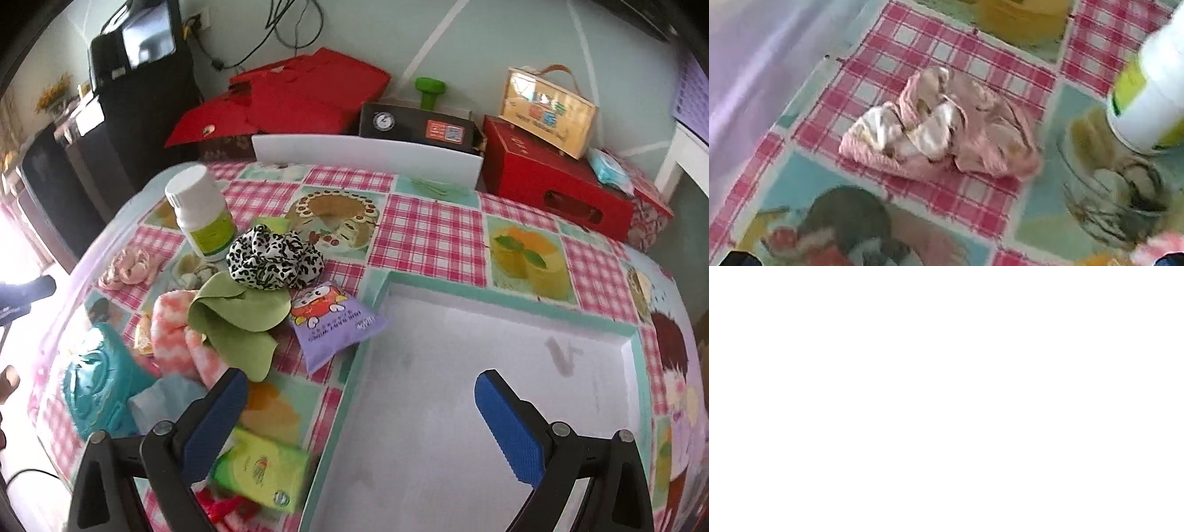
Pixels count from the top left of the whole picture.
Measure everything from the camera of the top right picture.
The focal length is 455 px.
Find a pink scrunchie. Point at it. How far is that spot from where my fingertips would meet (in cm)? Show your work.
Where the fingertips would meet: at (953, 244), depth ≈ 13.1 cm
Pink scrunchie: at (941, 128), depth ≈ 21.9 cm
Ahead = object depth - fingertip depth = 21.9 - 13.1 = 8.8 cm
Right of the fingertips ≈ -0.6 cm
Down from the fingertips ≈ -3.4 cm
Distance = √(ahead² + right² + down²) = √(8.8² + (-0.6)² + (-3.4)²) = 9.5 cm
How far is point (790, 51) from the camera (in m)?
0.260
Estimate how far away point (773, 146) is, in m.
0.225
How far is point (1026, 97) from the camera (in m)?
0.279
